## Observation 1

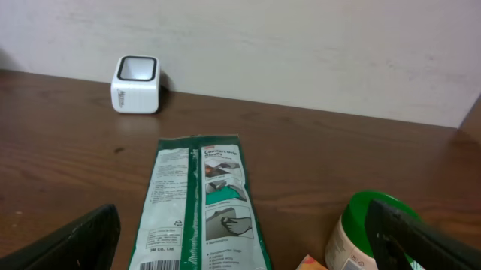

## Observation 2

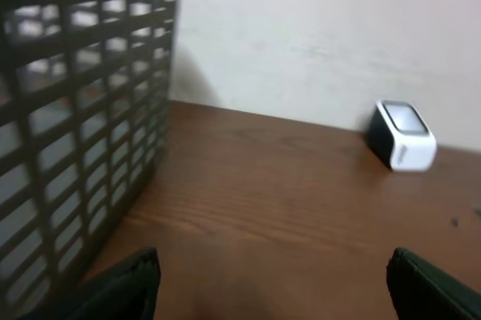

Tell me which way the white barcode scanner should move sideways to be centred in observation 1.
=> Right.
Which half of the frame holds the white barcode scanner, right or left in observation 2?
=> Right.
